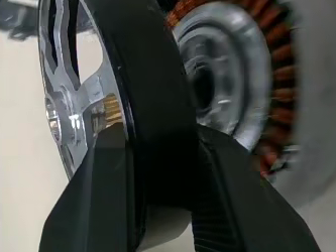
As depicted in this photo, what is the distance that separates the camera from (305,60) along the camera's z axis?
0.385 ft

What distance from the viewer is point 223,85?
5.68 inches

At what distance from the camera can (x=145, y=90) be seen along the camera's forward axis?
0.256 feet

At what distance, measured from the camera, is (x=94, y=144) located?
0.077 m

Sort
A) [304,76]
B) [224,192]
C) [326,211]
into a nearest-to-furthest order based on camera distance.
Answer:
1. [224,192]
2. [304,76]
3. [326,211]

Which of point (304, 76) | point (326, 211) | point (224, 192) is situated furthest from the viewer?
point (326, 211)

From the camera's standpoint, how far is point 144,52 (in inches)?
3.15

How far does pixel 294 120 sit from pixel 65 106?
0.242 feet

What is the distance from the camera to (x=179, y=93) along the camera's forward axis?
8.2cm

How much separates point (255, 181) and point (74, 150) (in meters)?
0.080

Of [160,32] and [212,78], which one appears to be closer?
[160,32]

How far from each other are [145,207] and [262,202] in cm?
2.2

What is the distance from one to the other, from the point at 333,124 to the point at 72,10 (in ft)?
0.280

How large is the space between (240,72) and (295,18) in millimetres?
26

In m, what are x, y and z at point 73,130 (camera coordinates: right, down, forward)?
(-0.033, 0.002, 0.137)

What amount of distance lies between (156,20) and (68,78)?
2.35 inches

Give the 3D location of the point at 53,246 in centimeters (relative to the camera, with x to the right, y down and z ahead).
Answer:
(-1.8, 1.9, 6.4)

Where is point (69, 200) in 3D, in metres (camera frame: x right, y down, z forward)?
(-0.017, 0.013, 0.070)

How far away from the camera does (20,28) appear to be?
159mm

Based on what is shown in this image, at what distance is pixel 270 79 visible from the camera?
0.126 m

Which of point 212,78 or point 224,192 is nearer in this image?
point 224,192

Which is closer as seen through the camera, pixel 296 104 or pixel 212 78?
pixel 296 104

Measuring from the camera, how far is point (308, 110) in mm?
120
